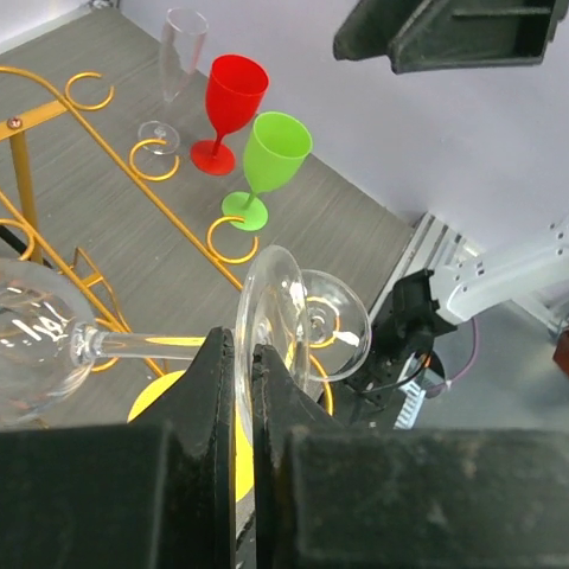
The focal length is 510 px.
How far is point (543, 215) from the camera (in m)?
0.838
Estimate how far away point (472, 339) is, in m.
0.831
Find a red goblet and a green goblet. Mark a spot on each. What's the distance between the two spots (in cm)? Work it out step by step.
Red goblet: at (240, 82), depth: about 74.1 cm
Green goblet: at (279, 147), depth: about 71.5 cm
Offset in the image plane: about 11.6 cm
Depth offset = 74.1 - 71.5 = 2.6 cm
Straight-line distance = sqrt(offset in the image plane^2 + depth offset^2) = sqrt(11.6^2 + 2.6^2) = 11.9 cm
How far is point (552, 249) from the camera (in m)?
0.542
